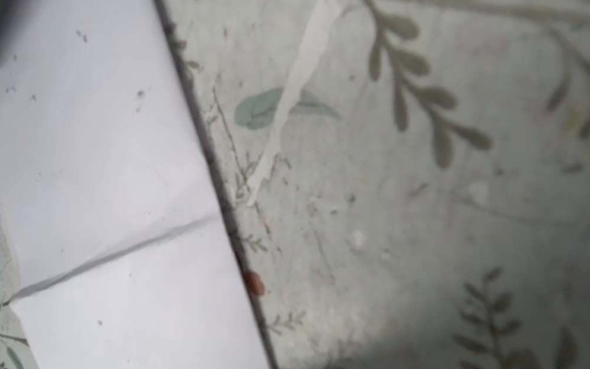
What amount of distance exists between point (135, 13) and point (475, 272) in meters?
0.091

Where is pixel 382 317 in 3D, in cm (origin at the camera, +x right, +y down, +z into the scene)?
(1.6, 2.3, 7.5)

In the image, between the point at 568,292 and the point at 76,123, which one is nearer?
the point at 568,292

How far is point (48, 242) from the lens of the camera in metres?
0.138

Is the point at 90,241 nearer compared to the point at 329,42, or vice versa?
the point at 329,42

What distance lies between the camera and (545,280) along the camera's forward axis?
0.199 feet

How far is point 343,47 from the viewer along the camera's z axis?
73 mm

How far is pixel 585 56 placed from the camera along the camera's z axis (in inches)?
2.19

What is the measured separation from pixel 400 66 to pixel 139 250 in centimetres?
8.1

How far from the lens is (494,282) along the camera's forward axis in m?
0.064

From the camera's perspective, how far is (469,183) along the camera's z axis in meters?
0.064

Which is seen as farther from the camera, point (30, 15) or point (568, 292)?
point (30, 15)

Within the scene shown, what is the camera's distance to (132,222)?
0.109 meters

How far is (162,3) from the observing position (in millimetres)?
95

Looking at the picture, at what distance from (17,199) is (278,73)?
5.08 inches

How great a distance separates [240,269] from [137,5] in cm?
6.4

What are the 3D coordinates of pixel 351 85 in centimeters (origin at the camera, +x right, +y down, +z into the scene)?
(0.9, -1.6, 7.3)

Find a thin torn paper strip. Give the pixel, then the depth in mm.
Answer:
[300,72], 78 mm
